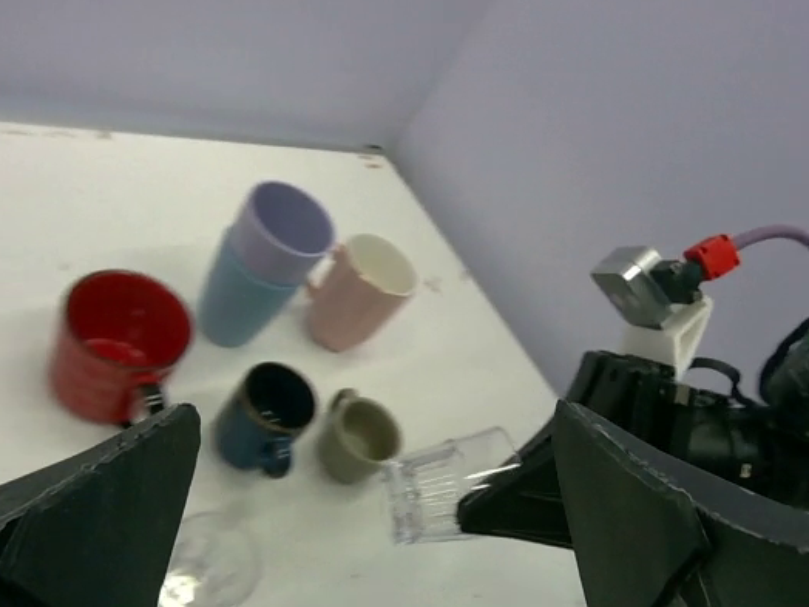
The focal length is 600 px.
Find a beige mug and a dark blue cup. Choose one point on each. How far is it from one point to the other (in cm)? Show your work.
Beige mug: pixel (374, 428), depth ≈ 56.1 cm
Dark blue cup: pixel (264, 394), depth ≈ 48.6 cm
Offset across the image ≈ 9.3 cm
Depth offset = 56.1 − 48.6 = 7.5 cm
Distance = √(offset across the image² + depth offset²) = √(9.3² + 7.5²) = 11.9 cm
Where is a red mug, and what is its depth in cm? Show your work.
Pixel: (124, 332)
Opposite edges: (104, 421), (137, 274)
Apparent size = √((137 − 104)² + (421 − 274)²) = 151 px
Actual size ≈ 11.1 cm
Depth = focal length × actual size ÷ apparent size = 600 × 11.1 ÷ 151 = 44.1 cm
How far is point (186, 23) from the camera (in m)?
0.622
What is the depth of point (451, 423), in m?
0.678
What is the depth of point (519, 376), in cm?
81.2
